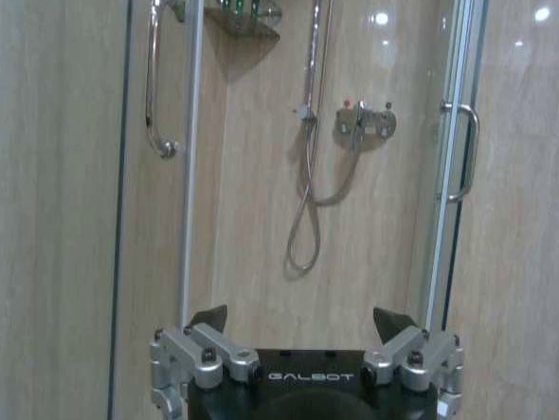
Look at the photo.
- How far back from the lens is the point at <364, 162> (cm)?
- 109.3 centimeters
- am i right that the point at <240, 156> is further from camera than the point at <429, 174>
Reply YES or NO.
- YES
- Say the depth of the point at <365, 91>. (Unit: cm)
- 109.3 centimeters
